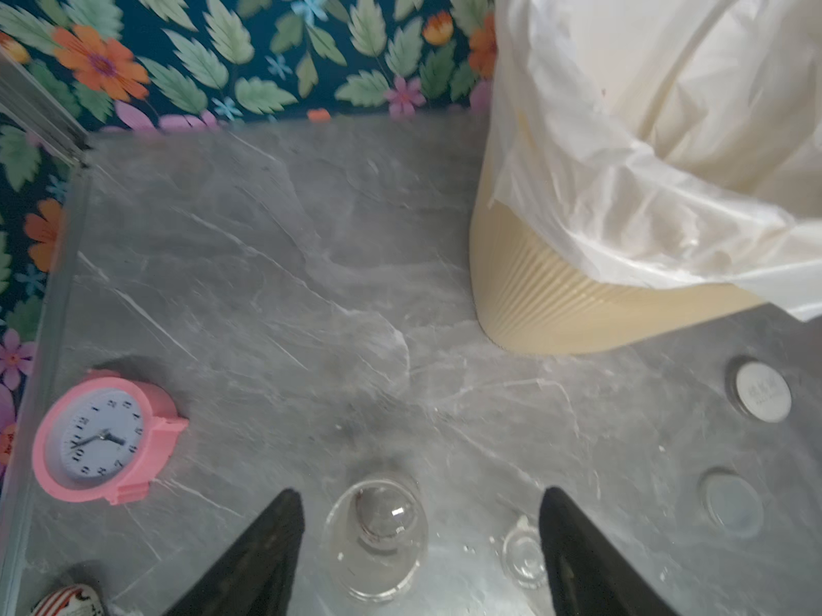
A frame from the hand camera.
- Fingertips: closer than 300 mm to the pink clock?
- no
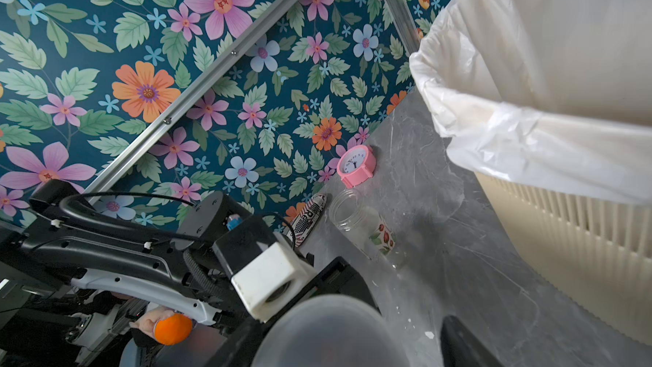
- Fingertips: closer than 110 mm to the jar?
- no
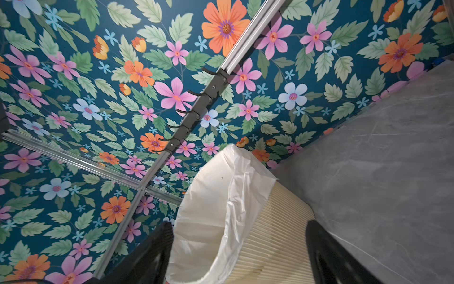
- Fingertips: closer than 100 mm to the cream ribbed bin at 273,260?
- no
